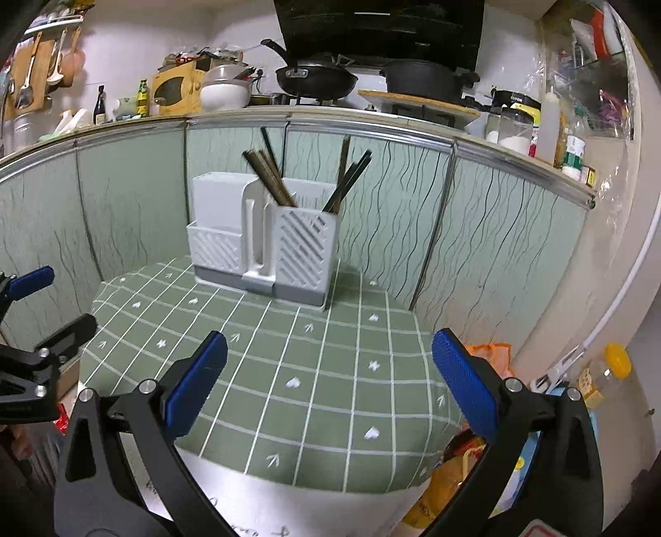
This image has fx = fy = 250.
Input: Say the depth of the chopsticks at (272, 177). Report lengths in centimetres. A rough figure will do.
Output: 29 cm
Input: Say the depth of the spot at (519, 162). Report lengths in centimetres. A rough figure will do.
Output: 44 cm
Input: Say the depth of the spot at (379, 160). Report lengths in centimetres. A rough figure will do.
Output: 59 cm
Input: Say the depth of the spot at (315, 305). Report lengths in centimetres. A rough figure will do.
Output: 40 cm
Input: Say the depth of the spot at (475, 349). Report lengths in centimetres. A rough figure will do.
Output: 58 cm
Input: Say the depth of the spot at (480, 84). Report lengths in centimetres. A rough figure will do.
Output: 77 cm
